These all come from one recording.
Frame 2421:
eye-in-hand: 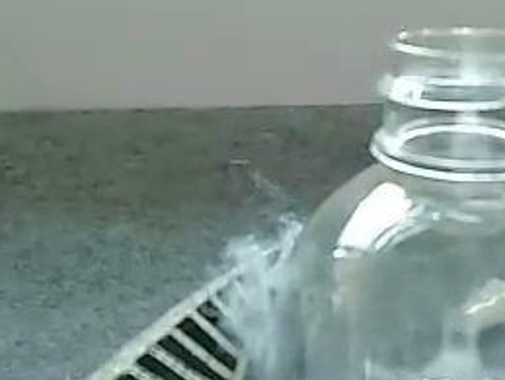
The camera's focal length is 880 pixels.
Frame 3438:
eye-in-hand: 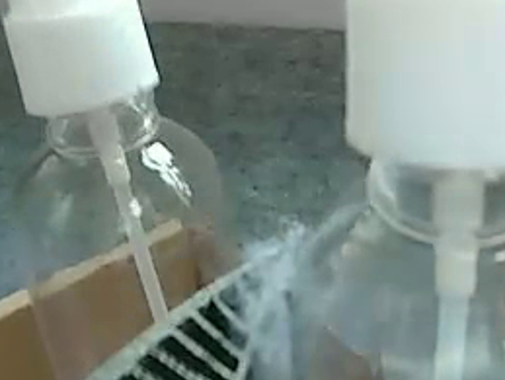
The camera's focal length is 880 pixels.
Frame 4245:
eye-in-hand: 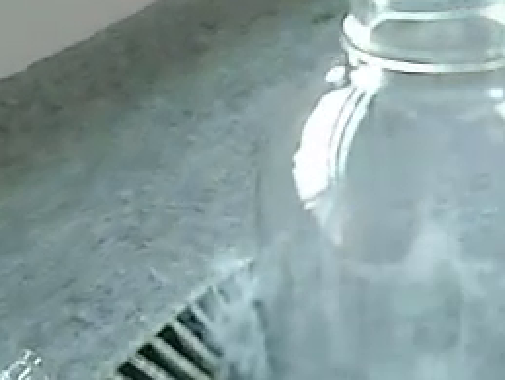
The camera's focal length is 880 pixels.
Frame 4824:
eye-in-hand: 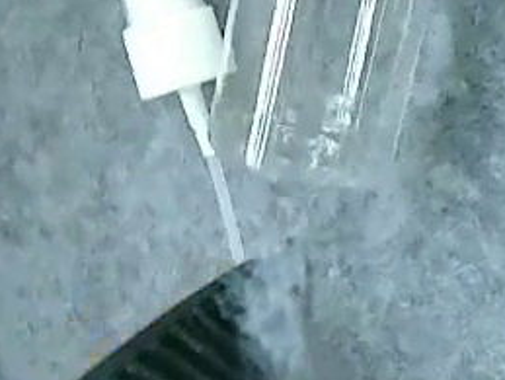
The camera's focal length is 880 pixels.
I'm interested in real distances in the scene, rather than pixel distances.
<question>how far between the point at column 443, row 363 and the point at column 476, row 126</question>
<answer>6 cm</answer>
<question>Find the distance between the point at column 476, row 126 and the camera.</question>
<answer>20 cm</answer>
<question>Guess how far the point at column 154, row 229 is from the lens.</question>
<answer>24 cm</answer>
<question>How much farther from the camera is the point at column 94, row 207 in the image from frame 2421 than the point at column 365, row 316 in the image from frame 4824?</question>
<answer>17 cm</answer>
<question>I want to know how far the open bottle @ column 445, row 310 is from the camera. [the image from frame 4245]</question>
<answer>10 cm</answer>
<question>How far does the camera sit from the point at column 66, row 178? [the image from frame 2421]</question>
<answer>41 cm</answer>
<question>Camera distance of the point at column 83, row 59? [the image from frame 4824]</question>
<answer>23 cm</answer>
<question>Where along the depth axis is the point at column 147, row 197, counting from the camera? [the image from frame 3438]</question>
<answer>16 cm</answer>
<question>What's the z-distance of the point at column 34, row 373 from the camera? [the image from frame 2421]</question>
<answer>31 cm</answer>
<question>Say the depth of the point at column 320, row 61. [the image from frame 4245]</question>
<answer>48 cm</answer>
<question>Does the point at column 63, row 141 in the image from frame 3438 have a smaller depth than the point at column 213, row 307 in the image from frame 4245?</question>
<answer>no</answer>
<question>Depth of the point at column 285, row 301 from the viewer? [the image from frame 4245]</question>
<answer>11 cm</answer>
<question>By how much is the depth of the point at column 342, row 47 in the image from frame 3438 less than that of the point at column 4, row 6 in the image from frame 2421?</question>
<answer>6 cm</answer>
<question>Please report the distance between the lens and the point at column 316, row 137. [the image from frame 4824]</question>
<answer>21 cm</answer>
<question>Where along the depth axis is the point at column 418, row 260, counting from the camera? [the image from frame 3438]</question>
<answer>9 cm</answer>
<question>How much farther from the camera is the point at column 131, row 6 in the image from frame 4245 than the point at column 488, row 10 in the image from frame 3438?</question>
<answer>51 cm</answer>
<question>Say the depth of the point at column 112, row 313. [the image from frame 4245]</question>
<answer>34 cm</answer>
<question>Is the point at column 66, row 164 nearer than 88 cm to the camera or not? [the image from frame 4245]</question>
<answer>yes</answer>
